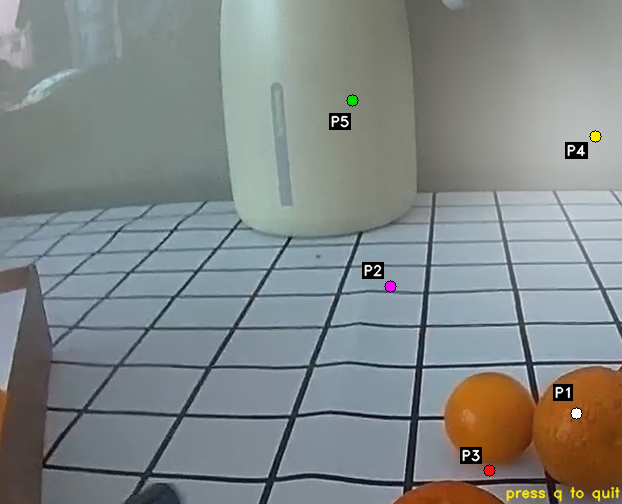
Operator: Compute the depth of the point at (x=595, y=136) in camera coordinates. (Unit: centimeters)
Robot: Approx. 54.2 cm.
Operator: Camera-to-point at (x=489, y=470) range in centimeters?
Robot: Approx. 22.1 cm.
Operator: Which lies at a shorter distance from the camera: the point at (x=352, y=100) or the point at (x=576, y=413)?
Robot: The point at (x=576, y=413).
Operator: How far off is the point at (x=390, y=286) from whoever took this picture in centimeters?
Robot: Approx. 38.4 cm.
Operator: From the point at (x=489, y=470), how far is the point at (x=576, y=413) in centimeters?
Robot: Approx. 4.2 cm.
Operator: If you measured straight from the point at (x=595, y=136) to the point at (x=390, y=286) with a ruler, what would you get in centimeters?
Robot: Approx. 27.2 cm.
